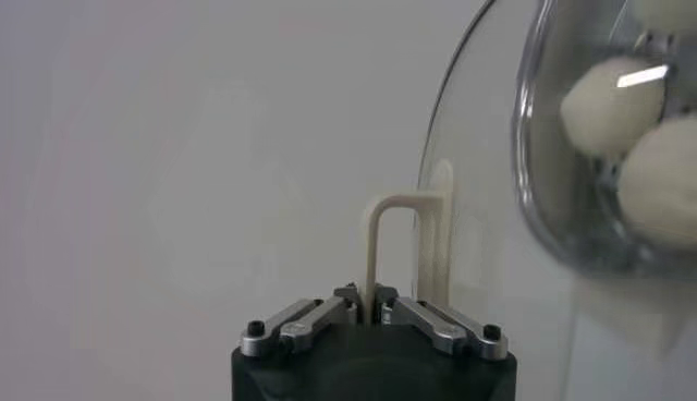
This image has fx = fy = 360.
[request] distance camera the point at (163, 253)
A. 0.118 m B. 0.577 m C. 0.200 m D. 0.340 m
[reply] B
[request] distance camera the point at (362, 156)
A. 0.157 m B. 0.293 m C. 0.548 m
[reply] C
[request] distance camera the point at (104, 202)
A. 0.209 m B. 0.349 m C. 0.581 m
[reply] C
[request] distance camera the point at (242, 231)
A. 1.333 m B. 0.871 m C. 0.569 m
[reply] C
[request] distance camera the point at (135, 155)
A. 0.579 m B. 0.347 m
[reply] A
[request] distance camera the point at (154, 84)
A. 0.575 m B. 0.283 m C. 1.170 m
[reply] A
